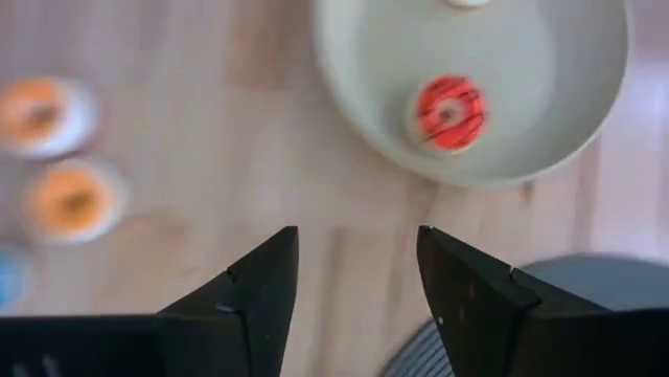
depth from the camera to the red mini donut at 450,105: 19.8cm
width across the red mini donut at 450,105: 4.1cm
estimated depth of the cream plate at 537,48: 22.1cm
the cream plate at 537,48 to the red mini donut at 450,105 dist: 8.2cm
